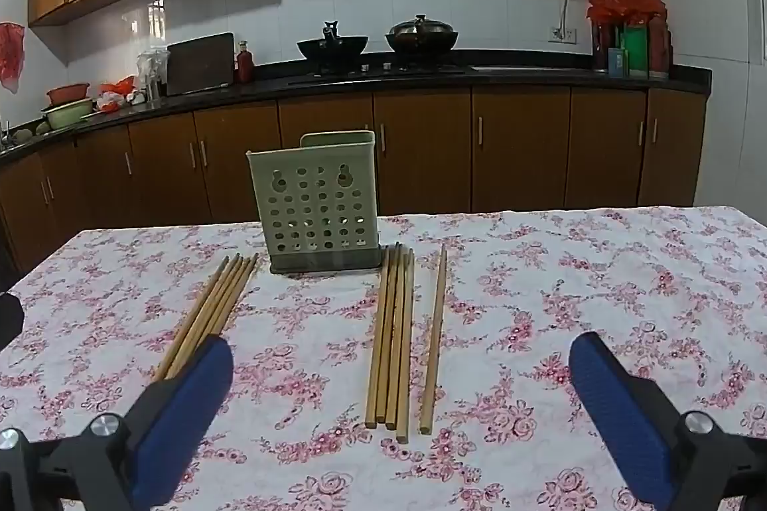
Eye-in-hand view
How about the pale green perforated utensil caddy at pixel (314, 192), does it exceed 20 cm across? No
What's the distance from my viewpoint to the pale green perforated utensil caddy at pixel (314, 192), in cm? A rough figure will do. About 42 cm
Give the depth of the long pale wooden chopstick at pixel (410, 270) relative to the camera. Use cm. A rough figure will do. About 45 cm
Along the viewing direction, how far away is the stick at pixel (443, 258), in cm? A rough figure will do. About 47 cm
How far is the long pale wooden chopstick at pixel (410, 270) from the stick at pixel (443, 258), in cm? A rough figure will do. About 5 cm
